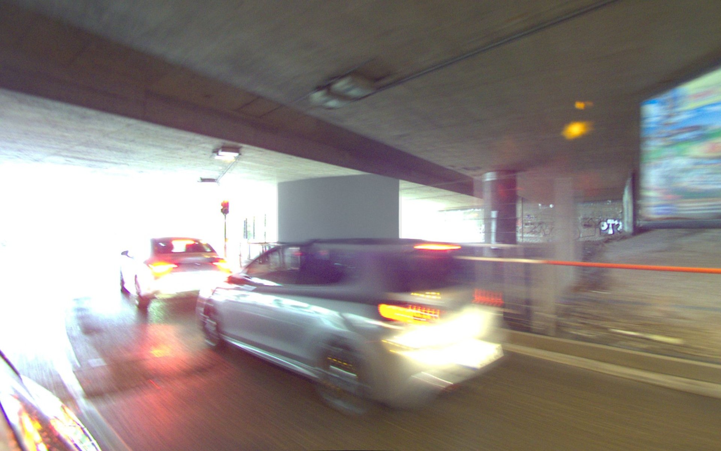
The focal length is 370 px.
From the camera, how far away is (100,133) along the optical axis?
11.7 m

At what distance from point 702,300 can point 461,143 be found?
8.75 m

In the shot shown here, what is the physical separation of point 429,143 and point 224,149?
7.34 meters

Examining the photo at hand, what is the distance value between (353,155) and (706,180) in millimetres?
14074

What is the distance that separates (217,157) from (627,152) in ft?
54.6

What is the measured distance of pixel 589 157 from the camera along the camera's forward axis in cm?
1592

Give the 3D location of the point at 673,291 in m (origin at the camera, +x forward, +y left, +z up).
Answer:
(5.53, -4.70, -0.96)

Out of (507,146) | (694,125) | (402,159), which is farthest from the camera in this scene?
(402,159)

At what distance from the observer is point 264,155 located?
1540cm

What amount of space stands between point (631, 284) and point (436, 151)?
8.83 meters

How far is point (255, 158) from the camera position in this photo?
16024 millimetres

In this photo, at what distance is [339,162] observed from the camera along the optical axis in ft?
59.2

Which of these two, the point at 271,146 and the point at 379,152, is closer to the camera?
the point at 271,146

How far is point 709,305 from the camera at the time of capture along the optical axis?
16.1 feet

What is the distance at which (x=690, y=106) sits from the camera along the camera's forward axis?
7.17m

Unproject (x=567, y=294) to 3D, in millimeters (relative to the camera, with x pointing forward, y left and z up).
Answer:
(7043, -4002, -1279)

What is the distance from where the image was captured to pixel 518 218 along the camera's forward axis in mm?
18853

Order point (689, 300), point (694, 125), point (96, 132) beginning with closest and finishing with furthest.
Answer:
1. point (689, 300)
2. point (694, 125)
3. point (96, 132)

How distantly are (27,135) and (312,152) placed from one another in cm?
960

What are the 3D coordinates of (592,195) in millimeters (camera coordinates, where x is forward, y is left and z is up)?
(33947, -21528, 2557)

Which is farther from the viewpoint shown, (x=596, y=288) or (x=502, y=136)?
(x=502, y=136)

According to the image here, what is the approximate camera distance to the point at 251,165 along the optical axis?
17727mm

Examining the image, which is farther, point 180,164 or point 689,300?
point 180,164
